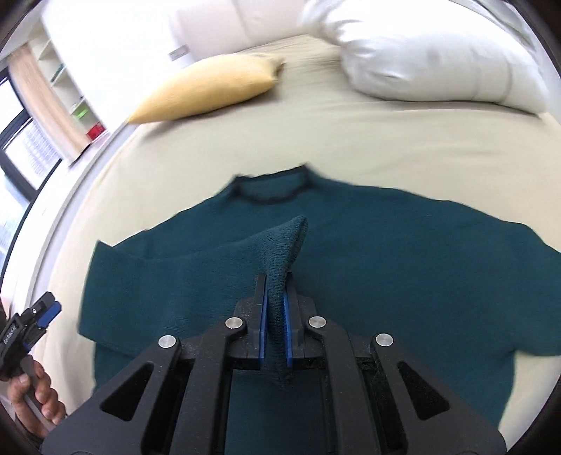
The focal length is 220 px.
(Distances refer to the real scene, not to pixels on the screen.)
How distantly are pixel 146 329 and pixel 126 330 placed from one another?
0.106 feet

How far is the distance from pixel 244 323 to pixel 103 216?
51.1 centimetres

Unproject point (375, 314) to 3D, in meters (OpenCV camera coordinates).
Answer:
(0.081, 0.070, 0.150)

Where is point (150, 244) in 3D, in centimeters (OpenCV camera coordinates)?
(-18.3, 2.4, 27.8)

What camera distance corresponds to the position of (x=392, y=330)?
139 mm

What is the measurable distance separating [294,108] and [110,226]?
0.455m

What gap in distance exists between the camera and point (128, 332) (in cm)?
19.4

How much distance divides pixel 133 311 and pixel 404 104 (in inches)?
21.98

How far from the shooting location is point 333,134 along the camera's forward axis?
1.014 feet

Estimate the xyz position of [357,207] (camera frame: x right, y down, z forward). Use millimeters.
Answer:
(88, -21, 217)

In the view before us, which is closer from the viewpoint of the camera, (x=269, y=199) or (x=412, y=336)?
(x=412, y=336)

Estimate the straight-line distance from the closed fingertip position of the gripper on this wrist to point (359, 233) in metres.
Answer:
0.111

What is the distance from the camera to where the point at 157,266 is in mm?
245

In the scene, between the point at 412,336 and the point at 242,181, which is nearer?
the point at 412,336

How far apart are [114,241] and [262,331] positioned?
1.251ft

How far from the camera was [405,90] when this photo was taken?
0.287 meters

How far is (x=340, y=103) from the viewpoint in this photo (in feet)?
1.196

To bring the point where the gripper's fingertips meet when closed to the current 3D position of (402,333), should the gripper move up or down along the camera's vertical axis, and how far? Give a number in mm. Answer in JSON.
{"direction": "down", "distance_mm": 48}

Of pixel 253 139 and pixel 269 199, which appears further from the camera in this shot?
pixel 253 139

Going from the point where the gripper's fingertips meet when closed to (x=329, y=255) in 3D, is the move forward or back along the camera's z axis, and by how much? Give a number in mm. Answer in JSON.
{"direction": "forward", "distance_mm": 64}

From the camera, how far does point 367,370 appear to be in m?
0.060

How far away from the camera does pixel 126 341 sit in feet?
0.613

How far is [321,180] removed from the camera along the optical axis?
0.255 metres

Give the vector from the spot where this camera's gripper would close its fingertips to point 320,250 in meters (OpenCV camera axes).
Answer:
(0.042, -0.015, 0.071)

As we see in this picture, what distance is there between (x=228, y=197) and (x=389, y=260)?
0.682 ft

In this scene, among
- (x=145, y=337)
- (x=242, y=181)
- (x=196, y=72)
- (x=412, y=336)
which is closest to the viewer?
(x=412, y=336)

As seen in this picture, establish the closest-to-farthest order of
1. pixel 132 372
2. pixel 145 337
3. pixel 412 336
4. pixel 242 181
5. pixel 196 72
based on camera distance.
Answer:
pixel 132 372 < pixel 412 336 < pixel 145 337 < pixel 242 181 < pixel 196 72
